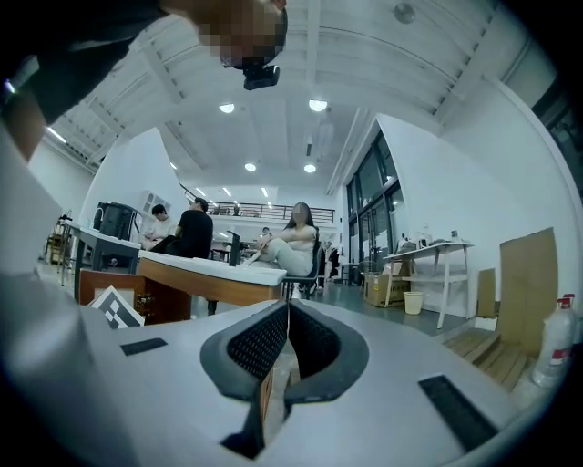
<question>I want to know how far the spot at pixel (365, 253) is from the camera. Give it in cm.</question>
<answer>393.6</answer>
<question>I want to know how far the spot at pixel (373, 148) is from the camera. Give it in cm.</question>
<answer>353.5</answer>
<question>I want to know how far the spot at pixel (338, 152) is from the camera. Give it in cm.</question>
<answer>494.1</answer>
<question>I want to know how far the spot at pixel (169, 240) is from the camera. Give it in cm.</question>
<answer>134.2</answer>
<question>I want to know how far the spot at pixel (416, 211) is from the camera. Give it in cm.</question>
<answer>176.1</answer>
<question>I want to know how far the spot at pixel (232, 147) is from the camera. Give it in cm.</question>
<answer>528.8</answer>
